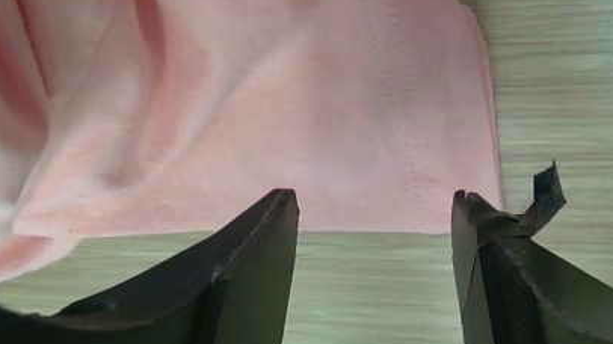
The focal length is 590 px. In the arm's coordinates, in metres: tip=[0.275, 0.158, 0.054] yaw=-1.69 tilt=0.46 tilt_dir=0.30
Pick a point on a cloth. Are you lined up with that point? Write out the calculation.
Cloth: at (147, 38)
Spot straight below the gripper: (400, 137)
Gap right in the picture ≈ -0.071 m
Gap up in the picture ≈ 0.032 m
Picture right, in the arm's axes = (cos(yaw), sin(yaw)) = (cos(-1.69), sin(-1.69)) = (-0.119, -0.993)
Picture up, in the arm's axes = (-sin(yaw), cos(yaw)) = (0.993, -0.119)
Move = gap right × picture right + gap up × picture up = -0.071 × (-0.119, -0.993) + 0.032 × (0.993, -0.119) = (0.040, 0.067) m
Goal = tip + move = (0.275, 0.158) + (0.040, 0.067) = (0.315, 0.225) m
Length of the move = √(0.040² + 0.067²) = 0.078 m
Lined up (within 0.02 m)? 0.078 ≥ 0.02, so no
